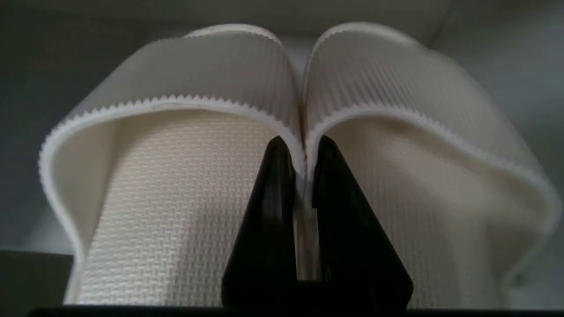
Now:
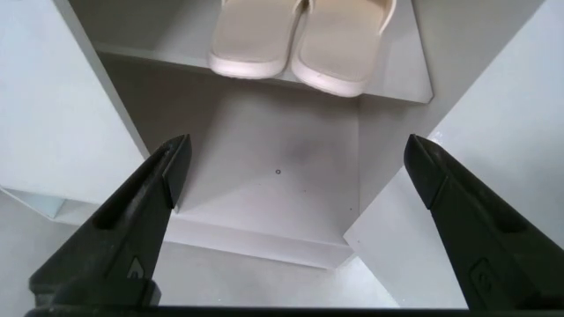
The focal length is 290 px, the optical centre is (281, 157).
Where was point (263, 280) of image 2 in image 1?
out of view
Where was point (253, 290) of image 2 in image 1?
out of view
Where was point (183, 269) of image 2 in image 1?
out of view
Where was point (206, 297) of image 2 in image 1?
out of view
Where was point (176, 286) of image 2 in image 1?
out of view
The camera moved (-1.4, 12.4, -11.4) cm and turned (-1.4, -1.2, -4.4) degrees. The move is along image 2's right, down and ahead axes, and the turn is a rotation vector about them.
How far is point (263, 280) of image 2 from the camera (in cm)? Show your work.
Same point in image 1: out of view, so can't triangulate
Depth ~ 49.7 cm
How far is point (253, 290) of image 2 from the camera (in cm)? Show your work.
Same point in image 1: out of view, so can't triangulate
Depth ~ 49.8 cm
